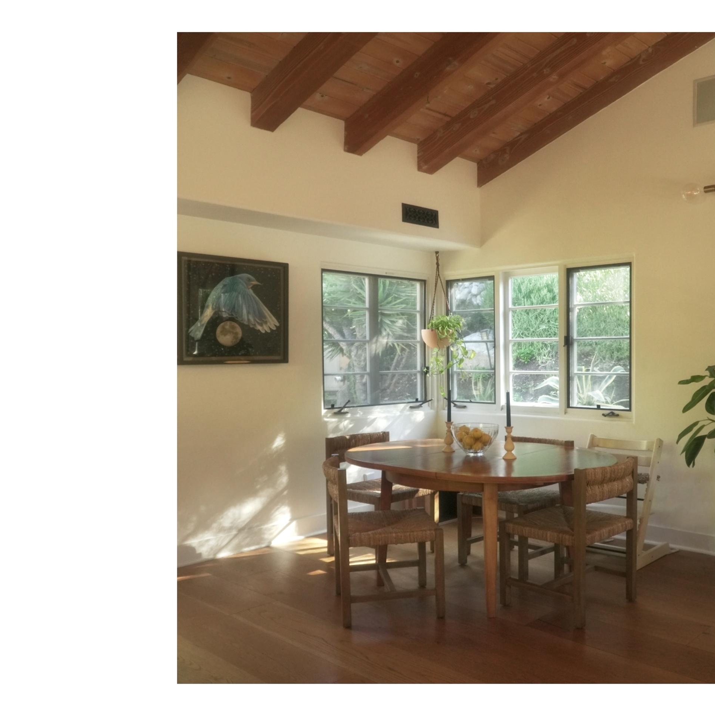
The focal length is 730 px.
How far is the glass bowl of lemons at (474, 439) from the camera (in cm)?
408.6
